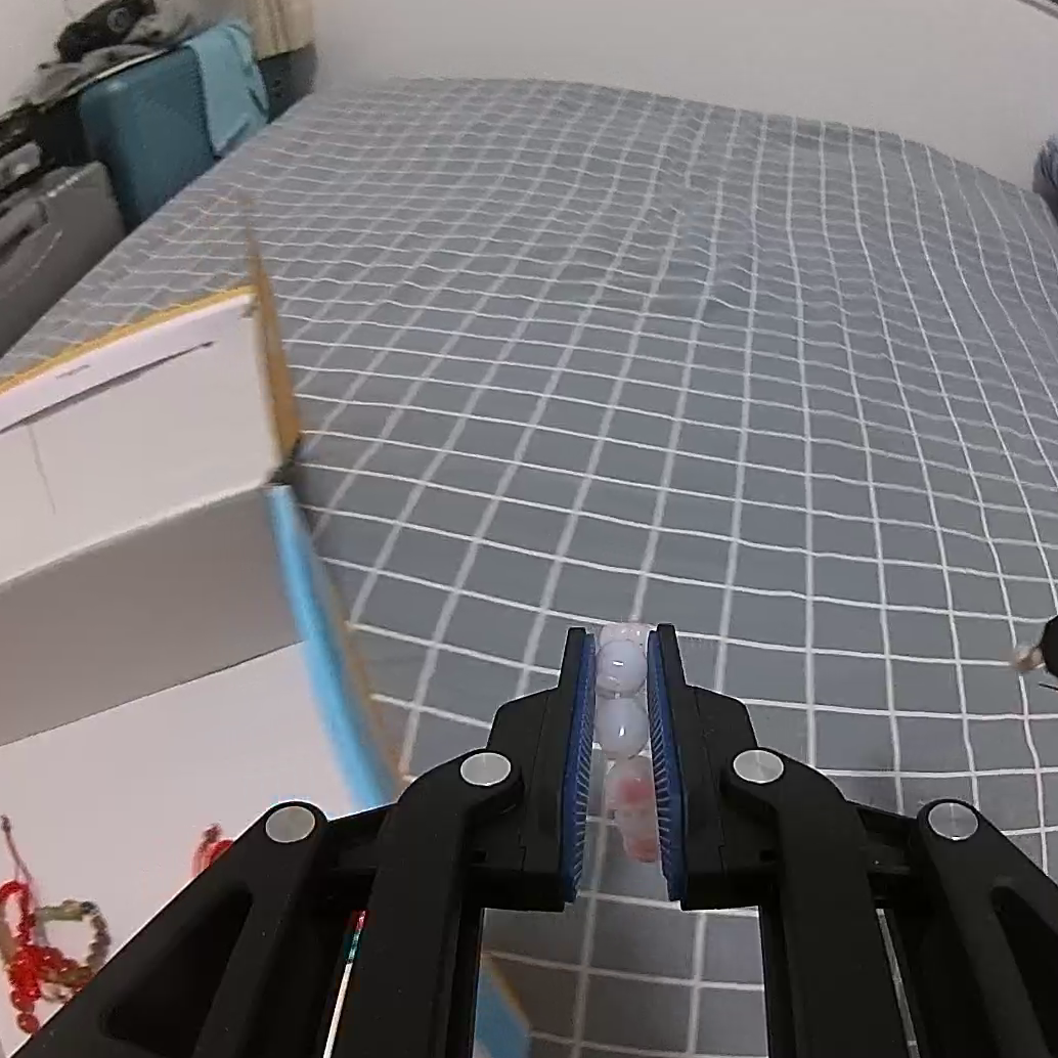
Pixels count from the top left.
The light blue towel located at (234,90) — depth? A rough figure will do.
About 78 centimeters from the camera.

